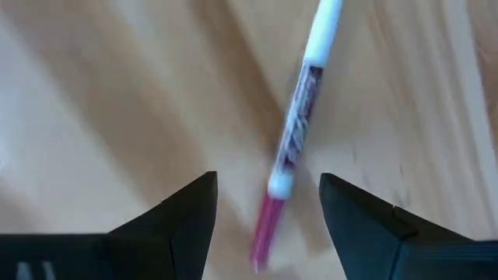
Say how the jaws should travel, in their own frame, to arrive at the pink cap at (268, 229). 0.1 cm left, 3.5 cm down, 1.5 cm forward
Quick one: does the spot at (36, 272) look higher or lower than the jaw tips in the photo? Lower
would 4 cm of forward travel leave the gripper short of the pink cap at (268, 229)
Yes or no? No
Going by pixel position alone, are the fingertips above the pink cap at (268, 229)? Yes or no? Yes
